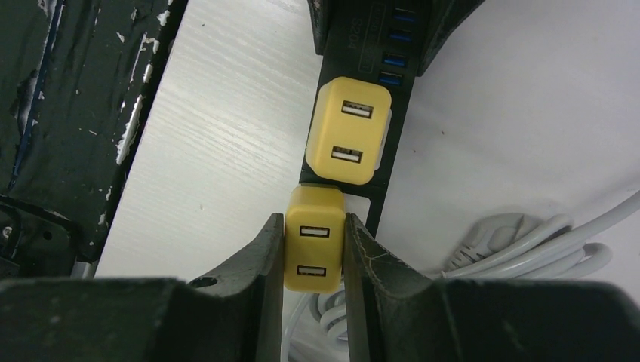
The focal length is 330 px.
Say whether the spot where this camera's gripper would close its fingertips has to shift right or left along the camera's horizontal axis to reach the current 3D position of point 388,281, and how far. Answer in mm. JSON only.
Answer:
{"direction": "right", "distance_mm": 17}

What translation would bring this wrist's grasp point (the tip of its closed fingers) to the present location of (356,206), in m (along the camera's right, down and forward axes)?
(0.021, -0.004, 0.020)

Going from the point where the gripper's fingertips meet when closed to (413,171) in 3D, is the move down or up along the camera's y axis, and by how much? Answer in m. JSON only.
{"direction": "up", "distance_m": 0.023}

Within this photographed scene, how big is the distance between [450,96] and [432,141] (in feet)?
0.094

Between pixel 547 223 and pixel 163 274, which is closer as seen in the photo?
pixel 547 223

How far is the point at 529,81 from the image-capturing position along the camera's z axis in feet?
0.640

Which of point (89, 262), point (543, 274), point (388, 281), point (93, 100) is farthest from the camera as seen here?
point (89, 262)

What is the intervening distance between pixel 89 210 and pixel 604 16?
1.114 feet

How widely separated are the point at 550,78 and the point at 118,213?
288 mm

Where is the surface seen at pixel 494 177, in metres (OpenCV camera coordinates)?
(0.113, -0.003, 0.207)

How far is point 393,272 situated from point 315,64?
0.150 m

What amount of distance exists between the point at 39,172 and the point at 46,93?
52 millimetres

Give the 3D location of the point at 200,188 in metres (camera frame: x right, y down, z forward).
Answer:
(-0.077, 0.004, 0.214)

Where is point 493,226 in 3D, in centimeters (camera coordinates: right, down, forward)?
(10.8, 2.7, 19.9)

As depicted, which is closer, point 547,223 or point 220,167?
point 547,223

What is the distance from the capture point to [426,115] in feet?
0.658

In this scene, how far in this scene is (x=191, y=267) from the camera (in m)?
0.225

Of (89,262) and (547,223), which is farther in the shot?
(89,262)

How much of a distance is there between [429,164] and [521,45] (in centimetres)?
8.7

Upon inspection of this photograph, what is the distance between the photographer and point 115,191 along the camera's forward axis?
0.709ft

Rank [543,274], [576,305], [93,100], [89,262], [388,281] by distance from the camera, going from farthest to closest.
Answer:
[89,262] → [93,100] → [543,274] → [388,281] → [576,305]

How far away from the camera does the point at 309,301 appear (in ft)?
0.742

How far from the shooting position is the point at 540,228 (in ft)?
0.585

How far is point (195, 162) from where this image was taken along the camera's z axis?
21.0 cm

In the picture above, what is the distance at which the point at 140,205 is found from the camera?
0.713 ft

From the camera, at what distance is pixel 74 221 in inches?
8.65

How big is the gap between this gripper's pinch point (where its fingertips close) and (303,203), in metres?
0.018
